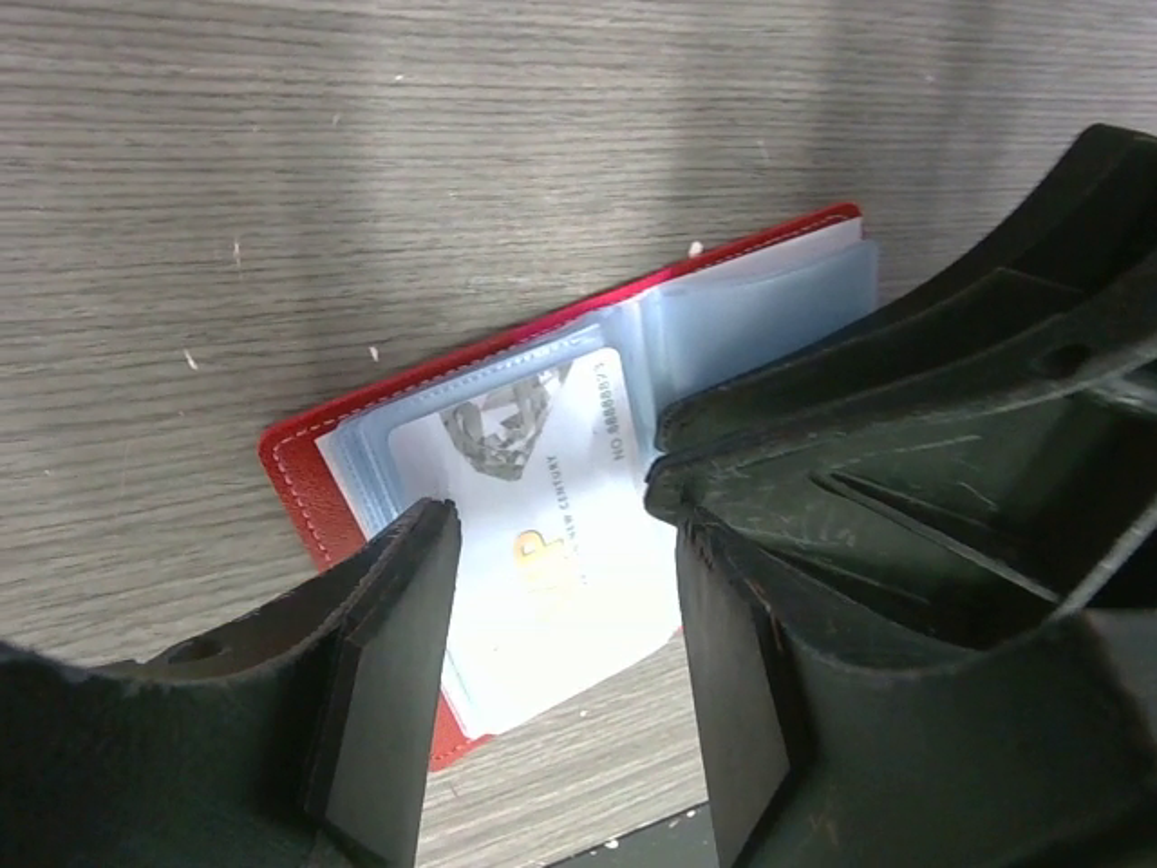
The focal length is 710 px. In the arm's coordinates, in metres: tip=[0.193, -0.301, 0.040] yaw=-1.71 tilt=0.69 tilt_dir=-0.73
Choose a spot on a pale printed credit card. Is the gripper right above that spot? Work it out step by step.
Pale printed credit card: at (545, 471)
Where the gripper would land: (527, 490)
Gap right in the picture: about 0.005 m
Gap up in the picture: about 0.004 m
Picture right, in the arm's axes = (cos(yaw), sin(yaw)) = (cos(-1.71), sin(-1.71)) = (-0.139, -0.990)
Picture up, in the arm's axes = (-sin(yaw), cos(yaw)) = (0.990, -0.139)
Move = gap right * picture right + gap up * picture up = 0.005 * (-0.139, -0.990) + 0.004 * (0.990, -0.139) = (0.003, -0.006) m
Goal = tip + move = (0.193, -0.301) + (0.003, -0.006) = (0.196, -0.307) m
Length of the move = sqrt(0.003^2 + (-0.006)^2) = 0.007 m
Lined up (within 0.02 m)? 0.007 < 0.02, so yes
